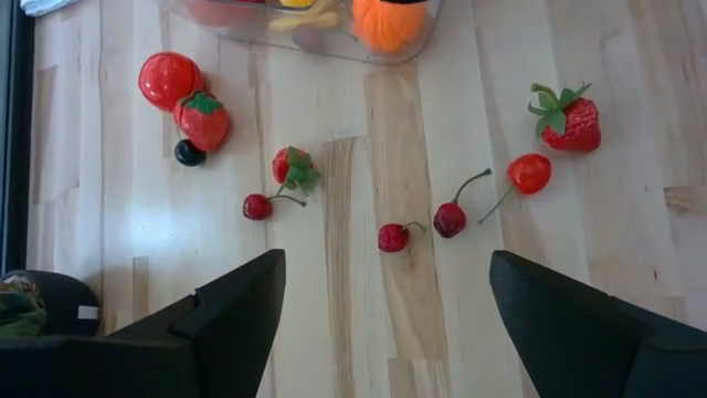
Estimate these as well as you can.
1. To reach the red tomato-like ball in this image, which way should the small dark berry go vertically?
up
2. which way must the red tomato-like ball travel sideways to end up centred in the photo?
right
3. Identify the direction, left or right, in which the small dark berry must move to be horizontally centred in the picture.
right
